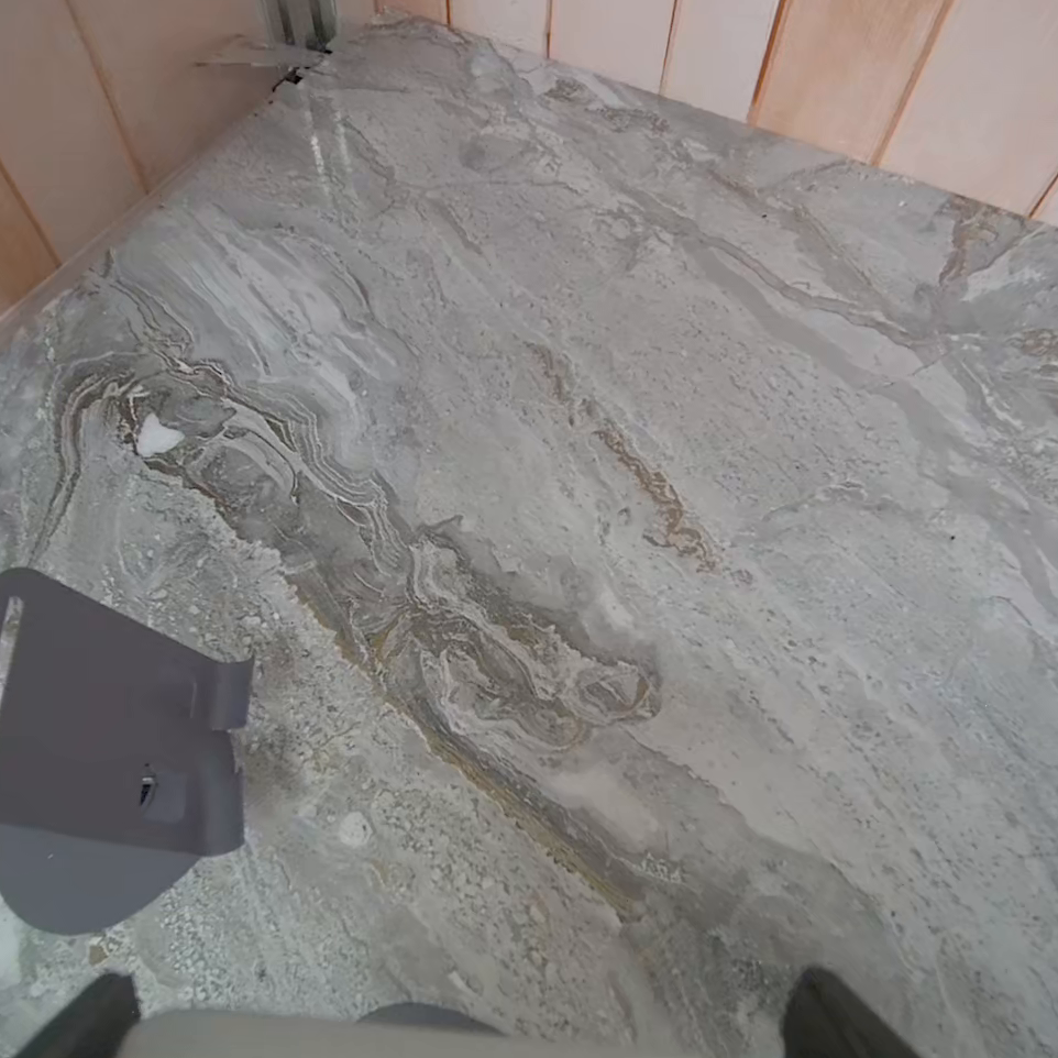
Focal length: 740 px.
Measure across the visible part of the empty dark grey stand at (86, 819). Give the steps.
True span ≈ 9.9 cm
Edge pixels: (58, 933), (137, 622)
Apparent span = √((137 − 58)² + (933 − 622)²) = 321 px
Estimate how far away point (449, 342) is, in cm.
33.0
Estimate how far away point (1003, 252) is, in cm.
33.3
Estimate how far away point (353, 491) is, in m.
0.30
